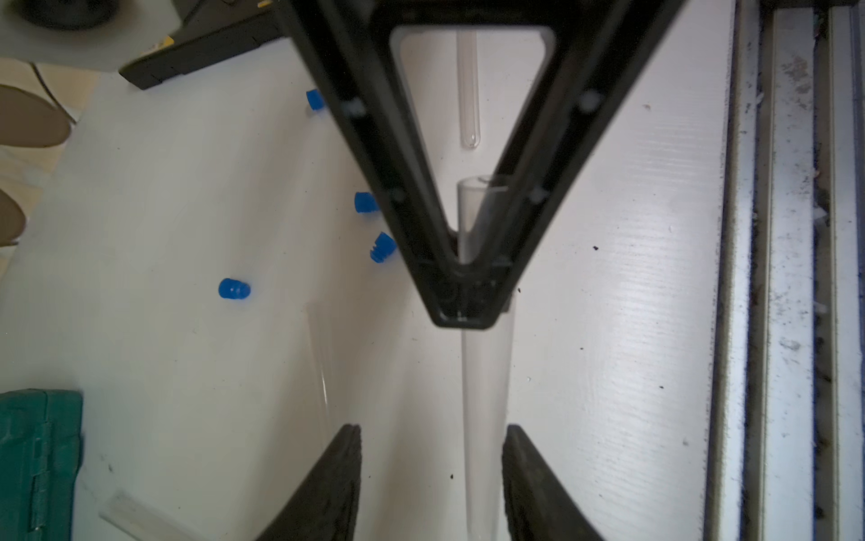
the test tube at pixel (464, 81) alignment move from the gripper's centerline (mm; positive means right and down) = [28, -106]
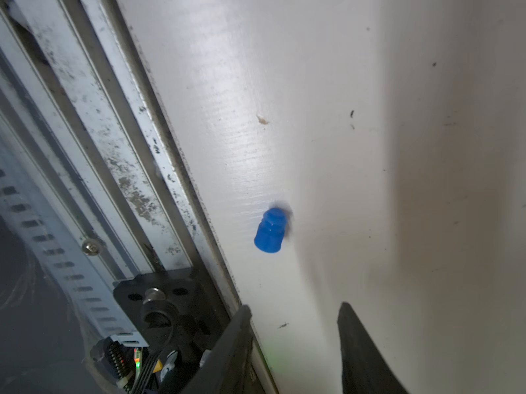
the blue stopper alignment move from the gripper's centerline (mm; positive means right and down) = [-12, -15]
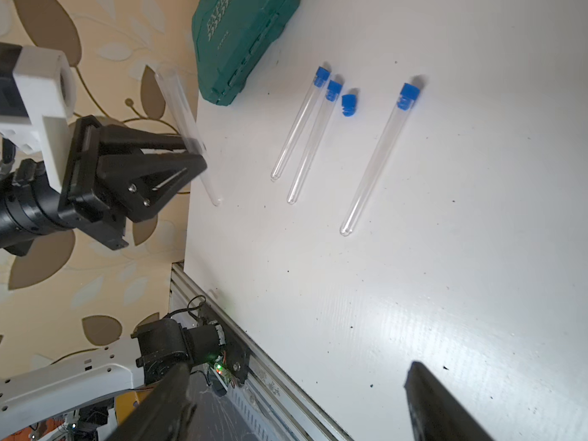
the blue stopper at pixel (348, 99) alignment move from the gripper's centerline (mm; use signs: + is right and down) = [62, -57]
